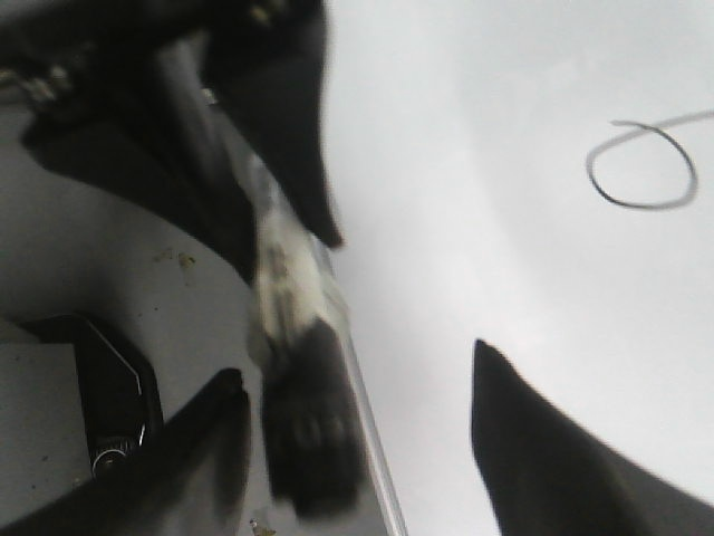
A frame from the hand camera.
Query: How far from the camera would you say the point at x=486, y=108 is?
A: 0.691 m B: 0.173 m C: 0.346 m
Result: C
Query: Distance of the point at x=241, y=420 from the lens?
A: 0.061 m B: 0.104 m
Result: B
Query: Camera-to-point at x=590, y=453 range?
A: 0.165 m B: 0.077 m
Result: B
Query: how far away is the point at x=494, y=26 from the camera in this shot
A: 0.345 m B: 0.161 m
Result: A
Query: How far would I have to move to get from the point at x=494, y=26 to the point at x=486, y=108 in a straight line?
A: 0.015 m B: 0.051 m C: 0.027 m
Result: B
